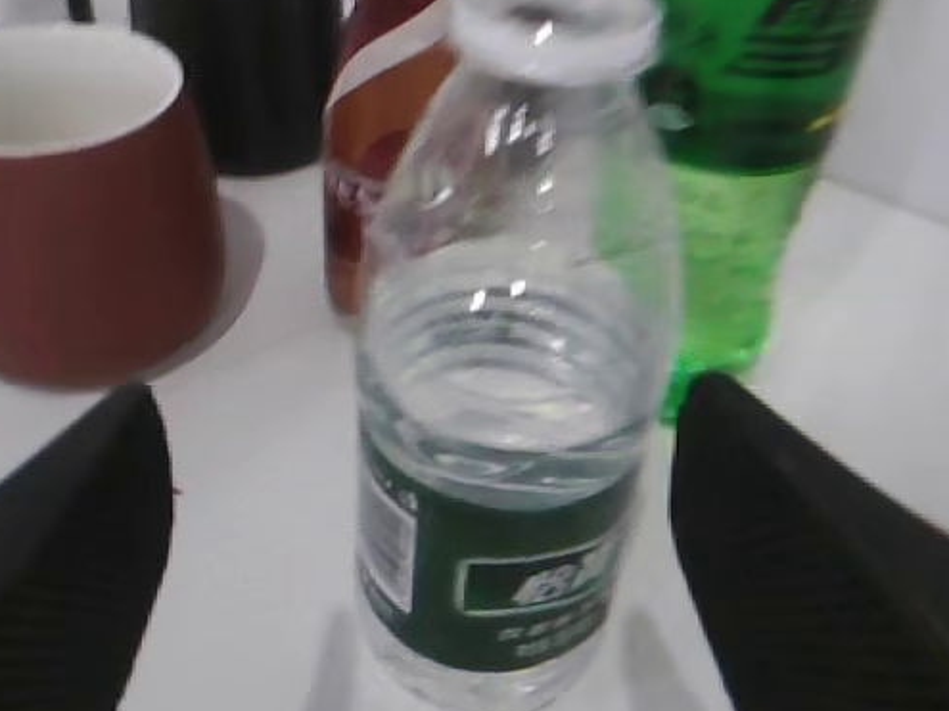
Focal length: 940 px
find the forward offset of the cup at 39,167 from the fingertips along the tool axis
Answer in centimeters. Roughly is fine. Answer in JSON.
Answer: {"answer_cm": 13}
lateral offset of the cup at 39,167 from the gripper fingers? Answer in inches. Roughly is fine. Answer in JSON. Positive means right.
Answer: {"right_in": -4}
